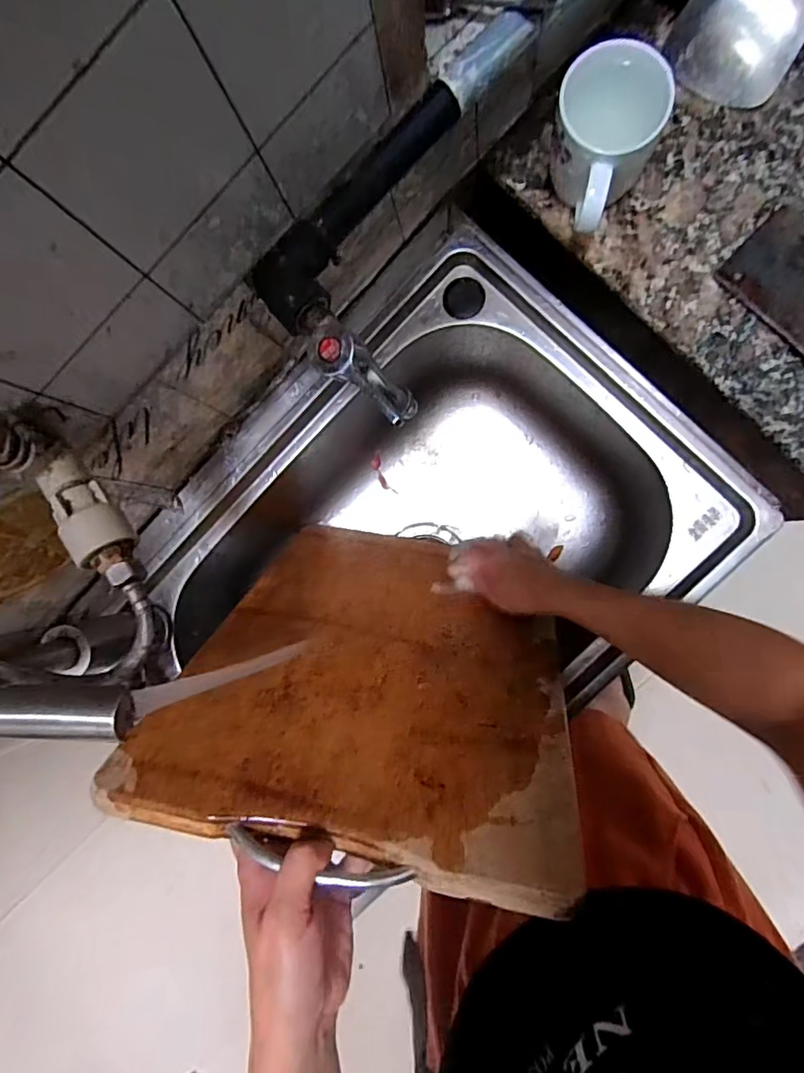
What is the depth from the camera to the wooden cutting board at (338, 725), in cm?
47.4
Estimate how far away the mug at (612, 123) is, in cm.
41.7
